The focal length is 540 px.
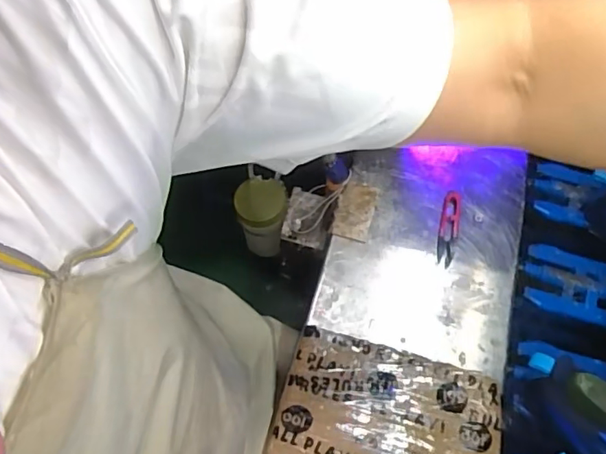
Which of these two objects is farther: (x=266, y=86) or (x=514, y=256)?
(x=514, y=256)

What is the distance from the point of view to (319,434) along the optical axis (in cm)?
56.8

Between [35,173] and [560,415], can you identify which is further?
[560,415]

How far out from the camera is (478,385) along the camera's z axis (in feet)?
1.929

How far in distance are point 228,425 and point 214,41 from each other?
1.162ft

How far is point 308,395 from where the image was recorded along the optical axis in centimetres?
59.0

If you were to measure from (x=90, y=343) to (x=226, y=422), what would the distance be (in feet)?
0.831

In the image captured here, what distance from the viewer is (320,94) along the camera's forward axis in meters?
0.256

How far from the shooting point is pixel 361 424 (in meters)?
0.573

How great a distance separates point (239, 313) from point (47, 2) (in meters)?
0.501

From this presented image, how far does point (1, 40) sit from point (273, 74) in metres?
0.108

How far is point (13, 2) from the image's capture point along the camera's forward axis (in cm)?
19.6

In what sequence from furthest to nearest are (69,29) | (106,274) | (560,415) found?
(560,415), (106,274), (69,29)

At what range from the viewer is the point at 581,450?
0.574m

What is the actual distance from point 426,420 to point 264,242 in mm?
352

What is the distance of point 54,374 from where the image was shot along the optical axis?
0.742 ft

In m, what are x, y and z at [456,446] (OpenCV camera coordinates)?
(0.160, 0.230, 0.560)

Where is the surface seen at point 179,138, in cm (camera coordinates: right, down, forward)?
(-6.3, -4.6, 27.5)

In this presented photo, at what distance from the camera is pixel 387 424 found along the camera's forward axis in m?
0.573

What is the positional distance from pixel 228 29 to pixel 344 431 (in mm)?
459

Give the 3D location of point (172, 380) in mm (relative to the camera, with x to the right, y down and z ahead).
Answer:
(-85, 100, 350)

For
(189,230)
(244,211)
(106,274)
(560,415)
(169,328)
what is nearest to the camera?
(106,274)

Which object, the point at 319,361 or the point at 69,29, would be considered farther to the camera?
the point at 319,361
